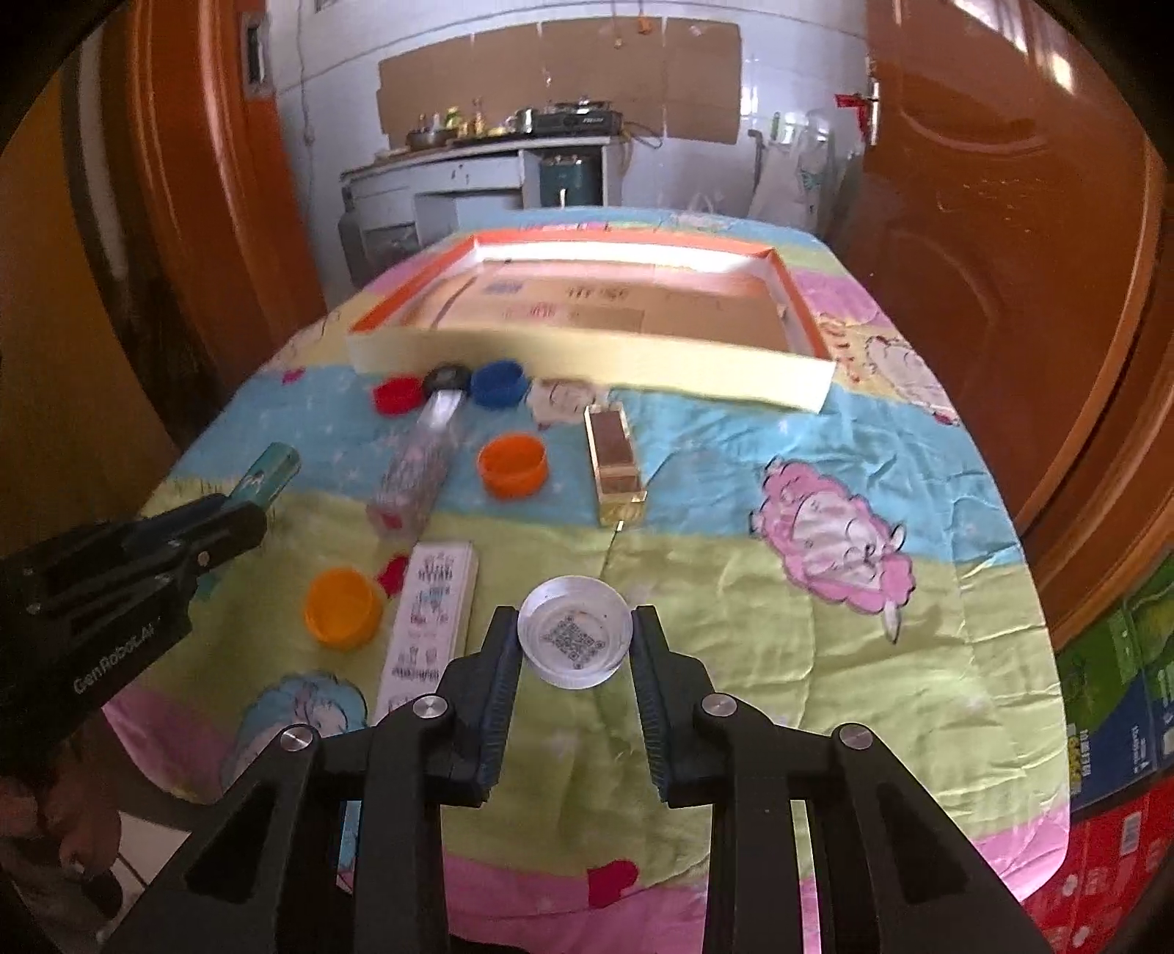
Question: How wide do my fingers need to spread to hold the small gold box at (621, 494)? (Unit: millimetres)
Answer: approx. 18 mm

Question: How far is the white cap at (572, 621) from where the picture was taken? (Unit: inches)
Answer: approx. 5 in

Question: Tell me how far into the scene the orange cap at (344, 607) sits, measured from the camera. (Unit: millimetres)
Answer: approx. 152 mm

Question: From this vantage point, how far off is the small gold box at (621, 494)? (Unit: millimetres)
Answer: approx. 169 mm

